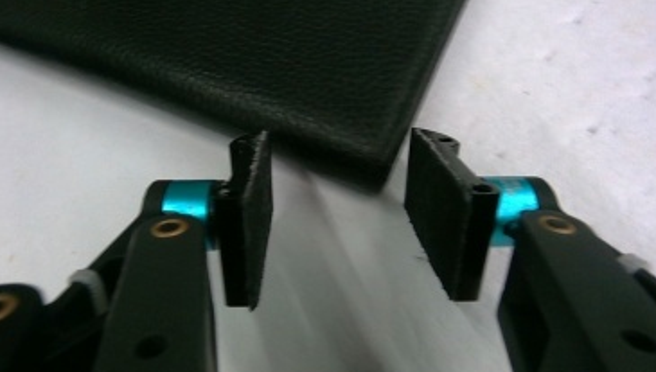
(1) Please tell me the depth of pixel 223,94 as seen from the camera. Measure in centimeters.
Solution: about 10.7 cm
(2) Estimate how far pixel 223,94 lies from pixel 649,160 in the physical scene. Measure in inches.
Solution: about 4.7 in
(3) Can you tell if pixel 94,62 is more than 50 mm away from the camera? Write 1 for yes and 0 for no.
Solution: 1
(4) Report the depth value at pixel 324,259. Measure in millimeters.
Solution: about 106 mm
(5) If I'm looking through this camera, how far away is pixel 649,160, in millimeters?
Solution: about 111 mm
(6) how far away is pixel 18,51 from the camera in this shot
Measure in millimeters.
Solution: about 136 mm
